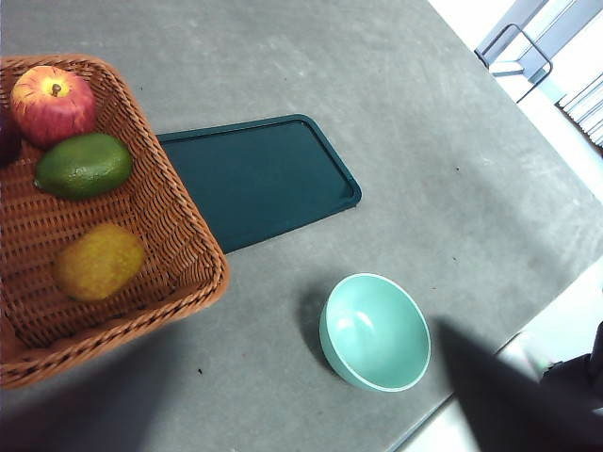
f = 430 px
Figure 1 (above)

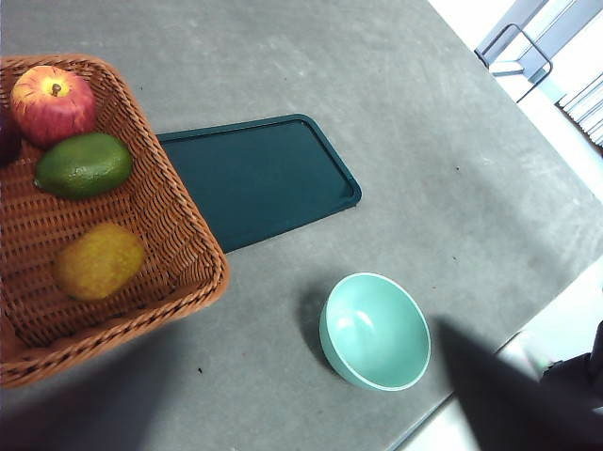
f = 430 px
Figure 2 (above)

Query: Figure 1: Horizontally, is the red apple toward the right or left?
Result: left
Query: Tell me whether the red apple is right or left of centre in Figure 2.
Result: left
